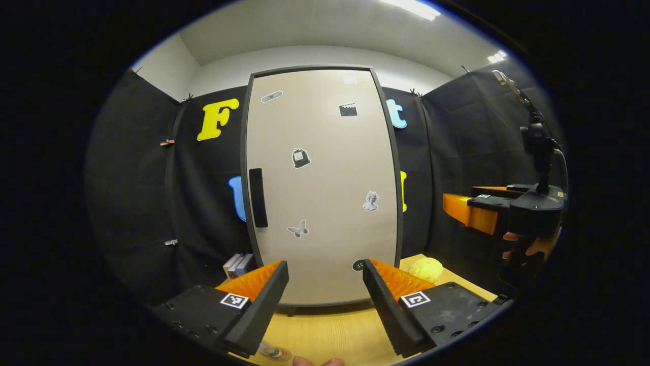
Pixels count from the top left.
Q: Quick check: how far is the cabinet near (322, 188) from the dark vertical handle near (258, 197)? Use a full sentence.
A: In the real scene, the cabinet near (322, 188) and the dark vertical handle near (258, 197) are separated by 5.8 inches, point to point.
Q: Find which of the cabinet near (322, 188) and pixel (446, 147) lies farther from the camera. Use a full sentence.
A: Of the cabinet near (322, 188) and pixel (446, 147), the camera is farther from pixel (446, 147).
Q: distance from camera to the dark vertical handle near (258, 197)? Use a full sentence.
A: The dark vertical handle near (258, 197) has a depth from the camera of 13.2 inches.
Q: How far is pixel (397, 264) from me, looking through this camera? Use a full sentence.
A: Pixel (397, 264) lies at roughly 14.7 inches from the camera.
